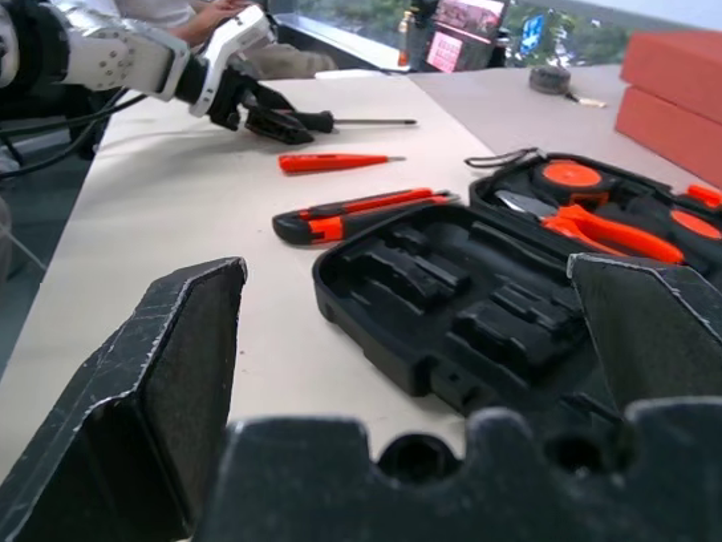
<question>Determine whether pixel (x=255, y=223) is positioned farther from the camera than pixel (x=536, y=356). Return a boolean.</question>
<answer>True</answer>
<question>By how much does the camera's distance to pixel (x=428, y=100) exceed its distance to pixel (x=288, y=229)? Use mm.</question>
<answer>310</answer>
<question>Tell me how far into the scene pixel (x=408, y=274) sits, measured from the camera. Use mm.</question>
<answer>314</answer>
